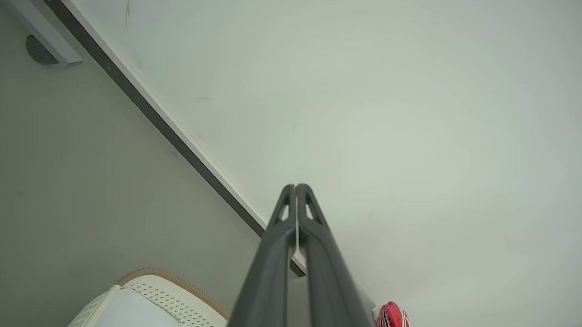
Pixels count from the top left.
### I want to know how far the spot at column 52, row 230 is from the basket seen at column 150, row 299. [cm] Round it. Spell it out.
twenty-two centimetres

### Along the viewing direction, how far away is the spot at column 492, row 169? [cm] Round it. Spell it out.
sixty-six centimetres

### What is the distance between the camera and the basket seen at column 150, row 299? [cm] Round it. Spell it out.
forty-one centimetres

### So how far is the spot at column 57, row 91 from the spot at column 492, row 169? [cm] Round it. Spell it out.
one hundred seventeen centimetres

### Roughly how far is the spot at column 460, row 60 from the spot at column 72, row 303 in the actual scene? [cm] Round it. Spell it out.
ninety-five centimetres

